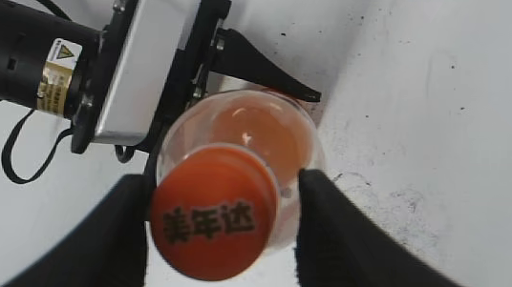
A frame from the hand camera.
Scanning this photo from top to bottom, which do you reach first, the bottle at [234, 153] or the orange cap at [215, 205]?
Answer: The bottle.
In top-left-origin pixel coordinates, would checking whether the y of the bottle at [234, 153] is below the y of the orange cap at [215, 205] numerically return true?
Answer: Yes.
